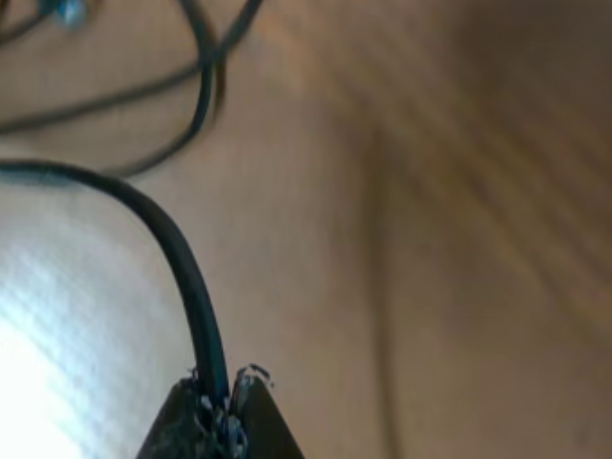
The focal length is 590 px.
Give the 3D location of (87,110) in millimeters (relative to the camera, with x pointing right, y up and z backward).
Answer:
(-92, 50, -233)

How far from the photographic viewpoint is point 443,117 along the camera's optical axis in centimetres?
26.1

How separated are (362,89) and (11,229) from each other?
160 mm

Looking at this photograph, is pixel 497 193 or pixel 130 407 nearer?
pixel 130 407

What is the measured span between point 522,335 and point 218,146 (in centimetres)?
15.4

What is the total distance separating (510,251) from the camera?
0.880ft

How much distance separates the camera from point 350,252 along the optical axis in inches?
10.06

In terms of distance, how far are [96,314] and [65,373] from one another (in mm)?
28

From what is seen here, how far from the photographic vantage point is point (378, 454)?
0.853ft

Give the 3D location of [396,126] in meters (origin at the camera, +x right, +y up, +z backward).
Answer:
(0.037, 0.044, -0.258)

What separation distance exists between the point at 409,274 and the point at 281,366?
0.067 meters

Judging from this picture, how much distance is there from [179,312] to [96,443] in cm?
6.6

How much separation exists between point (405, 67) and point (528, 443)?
17.0cm

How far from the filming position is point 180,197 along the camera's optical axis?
241 mm

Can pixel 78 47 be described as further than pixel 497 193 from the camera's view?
No

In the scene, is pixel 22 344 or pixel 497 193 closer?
pixel 22 344

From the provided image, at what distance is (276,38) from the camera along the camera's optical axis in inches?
9.74

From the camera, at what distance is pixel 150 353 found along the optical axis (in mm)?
241

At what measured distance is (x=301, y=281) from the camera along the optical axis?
0.252 metres

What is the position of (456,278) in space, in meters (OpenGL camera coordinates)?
(0.062, -0.021, -0.264)

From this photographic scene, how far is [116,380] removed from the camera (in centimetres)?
23.8
